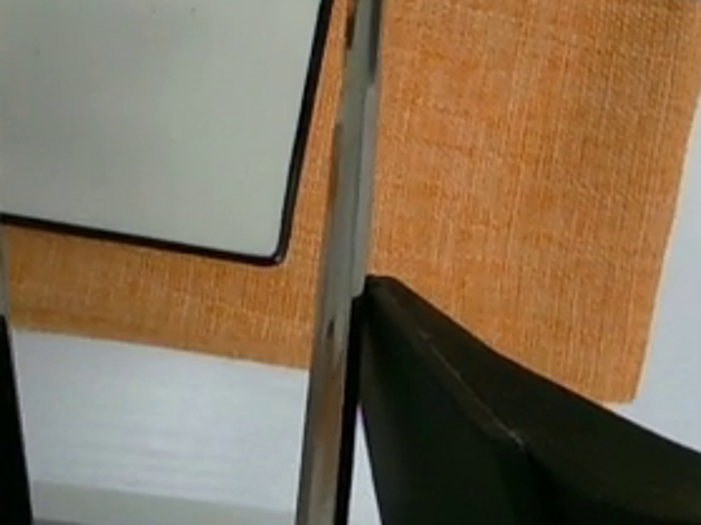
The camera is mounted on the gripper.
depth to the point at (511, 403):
4 in
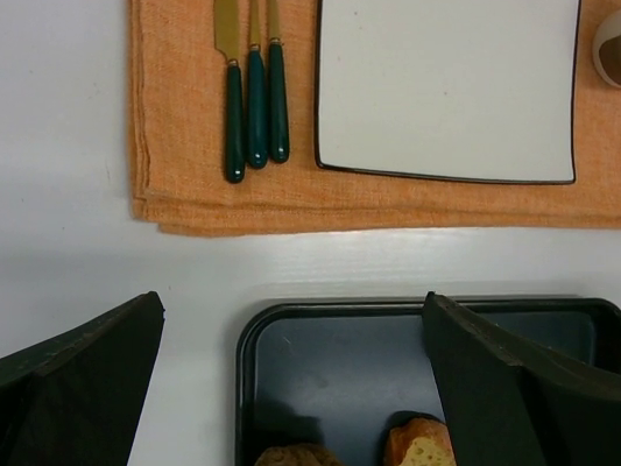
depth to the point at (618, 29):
14 in
